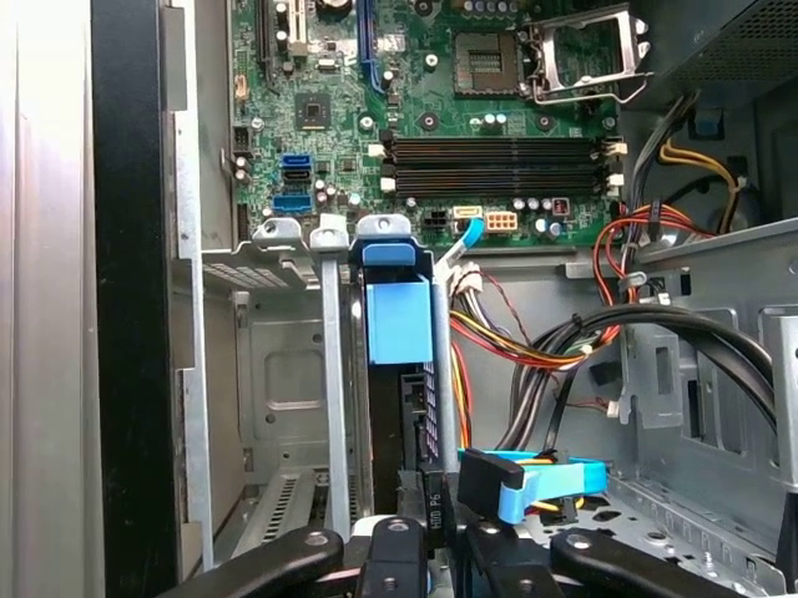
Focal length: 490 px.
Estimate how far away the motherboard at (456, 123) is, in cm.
31.2
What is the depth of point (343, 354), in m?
0.17
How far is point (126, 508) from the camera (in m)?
0.13
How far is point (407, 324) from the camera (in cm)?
16.1
